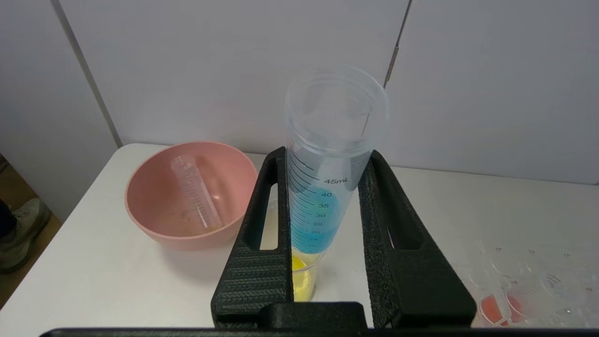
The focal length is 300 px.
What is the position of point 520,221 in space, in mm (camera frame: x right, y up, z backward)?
(329, -81, -439)

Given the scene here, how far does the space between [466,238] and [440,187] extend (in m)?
0.09

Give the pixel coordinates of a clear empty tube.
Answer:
(193, 192)

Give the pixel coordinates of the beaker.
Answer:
(301,279)

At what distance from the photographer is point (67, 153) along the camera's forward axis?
0.57m

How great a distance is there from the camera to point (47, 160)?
628 mm

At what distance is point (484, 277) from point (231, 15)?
1.431 ft

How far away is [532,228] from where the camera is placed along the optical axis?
1.415 feet

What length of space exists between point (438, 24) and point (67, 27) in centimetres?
43.8

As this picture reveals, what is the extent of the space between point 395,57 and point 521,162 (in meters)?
0.30

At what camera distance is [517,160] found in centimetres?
48.1

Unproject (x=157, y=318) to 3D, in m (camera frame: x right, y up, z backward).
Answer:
(-0.150, -0.164, -0.324)

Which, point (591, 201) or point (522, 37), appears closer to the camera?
point (522, 37)

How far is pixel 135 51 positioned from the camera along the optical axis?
378 millimetres

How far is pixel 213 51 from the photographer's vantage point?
374mm

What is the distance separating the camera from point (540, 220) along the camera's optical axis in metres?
0.44

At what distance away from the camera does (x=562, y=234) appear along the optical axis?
0.43 meters

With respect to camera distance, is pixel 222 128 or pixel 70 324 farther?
pixel 222 128

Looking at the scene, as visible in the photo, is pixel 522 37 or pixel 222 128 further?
pixel 222 128
